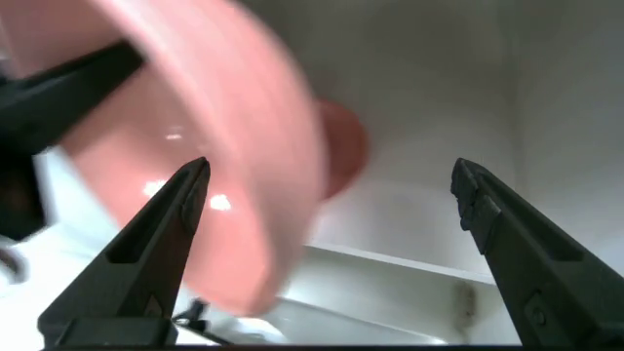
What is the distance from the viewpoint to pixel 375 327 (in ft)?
2.02

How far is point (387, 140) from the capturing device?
1.175 ft

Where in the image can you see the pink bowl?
(195,127)

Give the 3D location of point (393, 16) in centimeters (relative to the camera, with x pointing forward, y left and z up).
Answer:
(47.5, -12.8, 24.2)

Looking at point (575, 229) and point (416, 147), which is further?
point (416, 147)

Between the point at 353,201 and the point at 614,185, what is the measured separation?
0.20m

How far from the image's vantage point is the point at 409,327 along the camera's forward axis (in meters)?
0.51

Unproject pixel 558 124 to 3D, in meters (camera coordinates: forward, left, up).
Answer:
(0.259, -0.207, 0.043)

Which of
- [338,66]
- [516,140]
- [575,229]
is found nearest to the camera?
[575,229]

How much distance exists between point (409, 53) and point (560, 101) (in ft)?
0.69

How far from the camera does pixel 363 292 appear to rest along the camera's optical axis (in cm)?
54.5

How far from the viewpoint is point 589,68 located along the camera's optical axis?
227 mm

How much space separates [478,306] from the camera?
38.5 centimetres

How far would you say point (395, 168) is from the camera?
0.34m

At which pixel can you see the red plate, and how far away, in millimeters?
(342,145), 350 millimeters

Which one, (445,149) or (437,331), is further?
(437,331)

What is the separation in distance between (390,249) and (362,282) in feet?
0.93

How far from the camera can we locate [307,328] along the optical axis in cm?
63.9

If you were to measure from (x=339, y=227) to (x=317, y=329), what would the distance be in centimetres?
41.0
